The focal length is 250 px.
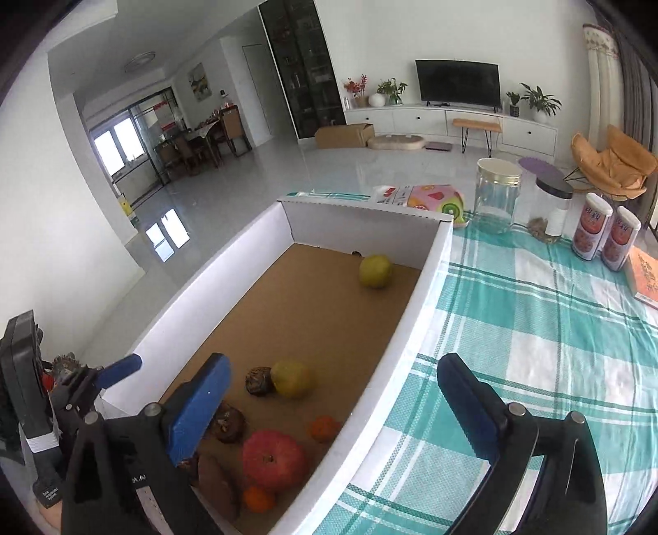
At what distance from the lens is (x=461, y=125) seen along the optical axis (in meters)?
1.777

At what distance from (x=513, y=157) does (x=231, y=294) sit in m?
2.643

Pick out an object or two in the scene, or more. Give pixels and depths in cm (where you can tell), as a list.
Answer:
- apple (274,459): 19.3 cm
- teal checked tablecloth (534,330): 26.2 cm
- dark-lidded jar (551,205)
- colourful packet (436,199): 44.0 cm
- orange book (648,279)
- glass jar (495,198)

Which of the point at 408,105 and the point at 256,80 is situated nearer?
the point at 408,105

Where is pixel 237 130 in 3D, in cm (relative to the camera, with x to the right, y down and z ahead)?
(-154.8, -246.4, 334.8)

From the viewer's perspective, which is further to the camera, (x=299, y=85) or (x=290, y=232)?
(x=299, y=85)

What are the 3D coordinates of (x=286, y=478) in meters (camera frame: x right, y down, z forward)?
(-0.045, 0.187, 0.187)

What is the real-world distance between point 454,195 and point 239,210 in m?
2.091

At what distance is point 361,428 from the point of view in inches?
6.29

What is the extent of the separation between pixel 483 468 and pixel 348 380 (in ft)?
0.629

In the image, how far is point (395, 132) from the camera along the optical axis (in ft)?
7.741

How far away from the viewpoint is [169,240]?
2130 mm

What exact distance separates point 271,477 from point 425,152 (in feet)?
8.403

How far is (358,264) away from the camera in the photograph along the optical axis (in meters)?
0.417

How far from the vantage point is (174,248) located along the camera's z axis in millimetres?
1968

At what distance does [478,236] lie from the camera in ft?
1.344

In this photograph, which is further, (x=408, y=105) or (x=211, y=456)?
(x=408, y=105)

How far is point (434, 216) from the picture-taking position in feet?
1.013
